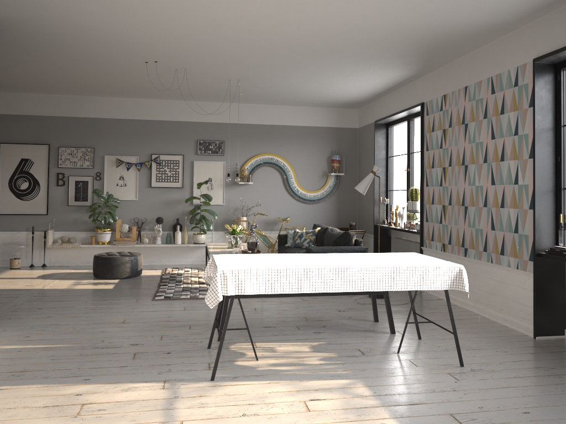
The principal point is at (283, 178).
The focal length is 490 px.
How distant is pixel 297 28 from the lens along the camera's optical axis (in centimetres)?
500

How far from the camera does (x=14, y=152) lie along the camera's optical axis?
332 inches

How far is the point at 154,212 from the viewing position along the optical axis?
349 inches

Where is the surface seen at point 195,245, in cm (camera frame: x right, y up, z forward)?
(-155, -119, 867)

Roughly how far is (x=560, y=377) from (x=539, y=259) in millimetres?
1260

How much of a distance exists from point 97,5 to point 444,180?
4.49 metres

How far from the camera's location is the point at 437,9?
4.43 meters

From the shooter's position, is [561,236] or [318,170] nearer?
[561,236]

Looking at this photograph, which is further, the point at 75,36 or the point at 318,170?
the point at 318,170

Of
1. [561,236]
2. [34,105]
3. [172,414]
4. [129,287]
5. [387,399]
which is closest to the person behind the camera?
[172,414]

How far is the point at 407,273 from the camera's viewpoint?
3.64 m

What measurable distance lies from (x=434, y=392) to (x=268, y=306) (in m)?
2.70

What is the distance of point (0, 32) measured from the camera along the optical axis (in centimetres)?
523

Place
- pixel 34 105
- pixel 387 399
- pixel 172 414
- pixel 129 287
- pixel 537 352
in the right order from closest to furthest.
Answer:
1. pixel 172 414
2. pixel 387 399
3. pixel 537 352
4. pixel 129 287
5. pixel 34 105

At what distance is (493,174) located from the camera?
5.26 meters

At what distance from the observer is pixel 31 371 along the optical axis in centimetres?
353

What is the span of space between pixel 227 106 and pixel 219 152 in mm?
866

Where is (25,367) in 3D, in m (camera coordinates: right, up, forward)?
(-1.90, -1.40, 3.60)

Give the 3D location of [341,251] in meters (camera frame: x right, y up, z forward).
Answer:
(0.80, -0.99, 6.67)

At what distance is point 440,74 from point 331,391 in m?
4.57

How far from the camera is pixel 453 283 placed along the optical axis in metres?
3.72

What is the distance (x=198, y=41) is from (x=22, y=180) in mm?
4902

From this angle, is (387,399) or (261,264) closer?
(387,399)
